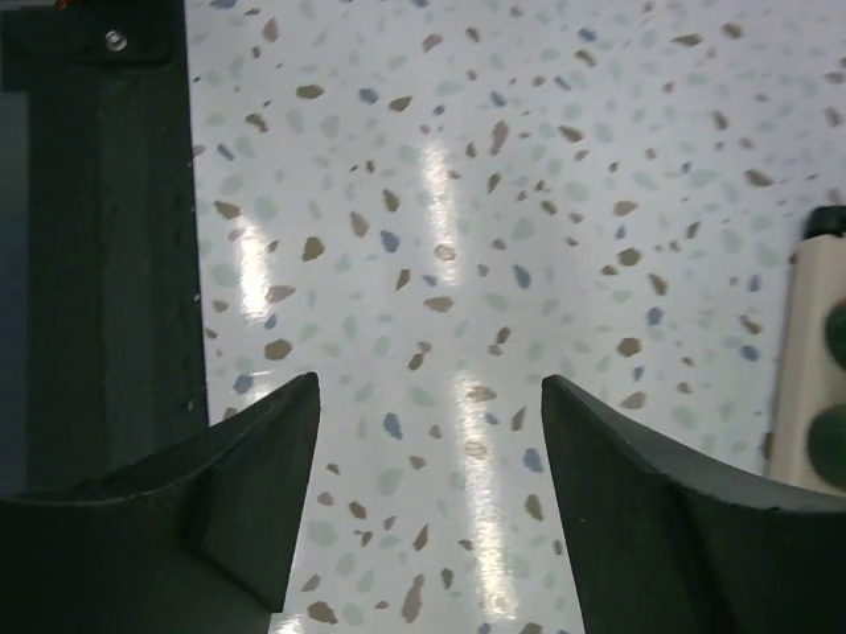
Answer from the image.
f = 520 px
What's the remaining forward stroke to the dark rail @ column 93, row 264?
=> about 17.8 centimetres
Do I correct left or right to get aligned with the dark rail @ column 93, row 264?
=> left
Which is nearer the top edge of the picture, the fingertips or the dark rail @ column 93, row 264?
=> the dark rail @ column 93, row 264
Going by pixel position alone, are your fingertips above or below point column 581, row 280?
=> below
